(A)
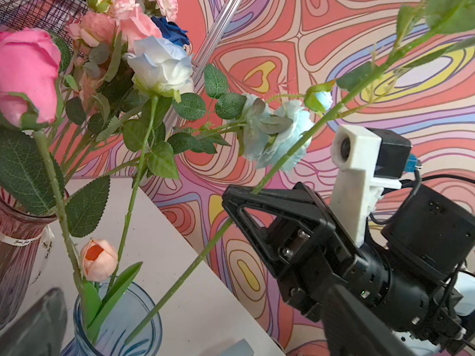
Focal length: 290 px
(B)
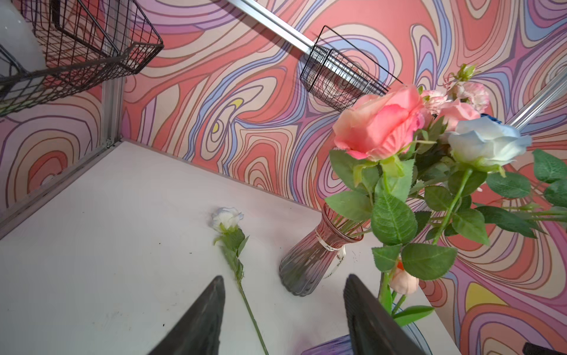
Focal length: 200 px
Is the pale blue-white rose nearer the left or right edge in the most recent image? right
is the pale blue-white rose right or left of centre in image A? left
